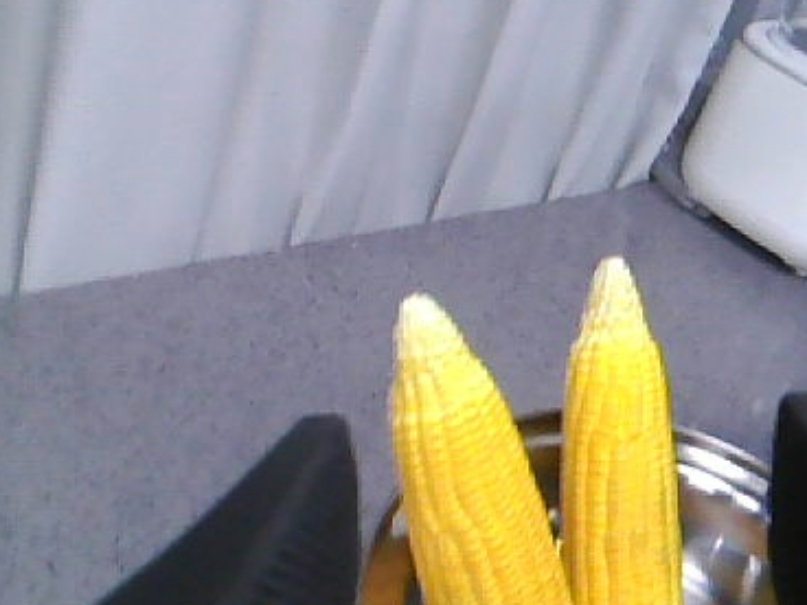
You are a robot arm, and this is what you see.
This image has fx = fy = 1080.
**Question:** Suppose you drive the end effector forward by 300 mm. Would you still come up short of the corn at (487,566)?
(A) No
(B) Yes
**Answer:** A

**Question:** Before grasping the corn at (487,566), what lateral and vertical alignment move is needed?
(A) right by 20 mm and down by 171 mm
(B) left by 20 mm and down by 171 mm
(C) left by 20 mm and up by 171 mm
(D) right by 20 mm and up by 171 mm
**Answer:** B

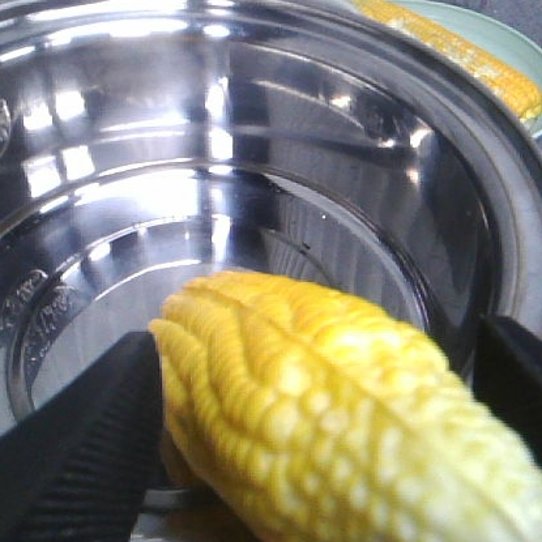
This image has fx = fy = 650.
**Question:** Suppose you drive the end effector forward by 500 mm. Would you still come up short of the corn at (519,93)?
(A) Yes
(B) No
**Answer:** B

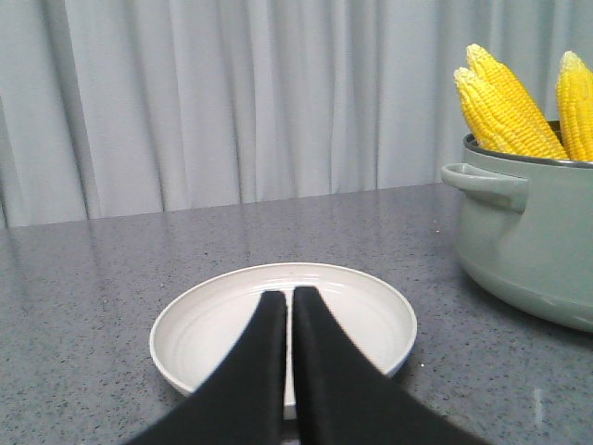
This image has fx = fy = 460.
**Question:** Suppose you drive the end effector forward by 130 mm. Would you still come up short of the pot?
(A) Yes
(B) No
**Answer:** A

